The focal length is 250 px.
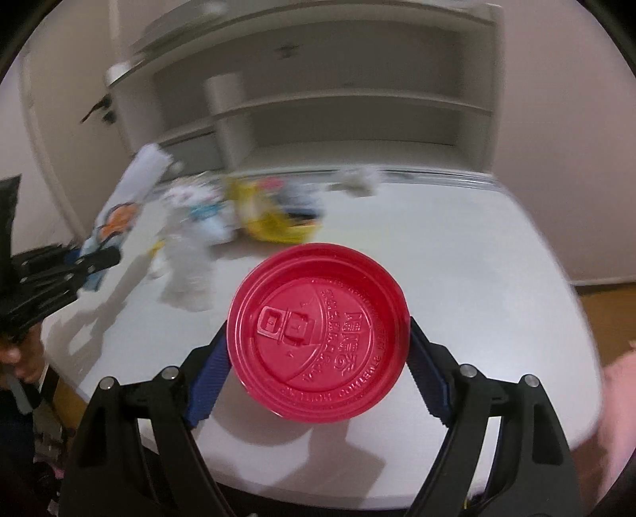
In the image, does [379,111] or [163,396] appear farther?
[379,111]

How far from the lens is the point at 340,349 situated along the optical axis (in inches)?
4.02

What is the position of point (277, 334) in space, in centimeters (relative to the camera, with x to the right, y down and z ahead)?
(-1.9, 3.3, 10.4)

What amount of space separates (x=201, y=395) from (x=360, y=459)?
117mm

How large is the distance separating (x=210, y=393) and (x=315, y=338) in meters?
0.05

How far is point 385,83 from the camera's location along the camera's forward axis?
389 mm

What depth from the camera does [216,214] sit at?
0.789ft

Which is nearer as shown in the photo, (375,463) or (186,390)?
(186,390)

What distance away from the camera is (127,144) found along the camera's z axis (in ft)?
1.23

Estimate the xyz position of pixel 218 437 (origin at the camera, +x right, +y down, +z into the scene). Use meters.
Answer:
(-0.073, 0.128, 0.131)

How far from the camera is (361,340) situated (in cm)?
10.4

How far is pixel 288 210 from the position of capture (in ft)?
0.79

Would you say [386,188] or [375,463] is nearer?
[375,463]

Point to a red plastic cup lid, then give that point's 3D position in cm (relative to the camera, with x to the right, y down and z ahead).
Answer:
(318, 332), at (0.0, 3.2, 10.5)

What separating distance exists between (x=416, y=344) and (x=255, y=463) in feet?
0.44

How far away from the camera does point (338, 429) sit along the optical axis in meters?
0.13

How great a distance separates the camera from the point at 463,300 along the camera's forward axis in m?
0.19

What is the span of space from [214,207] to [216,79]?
27.7 centimetres
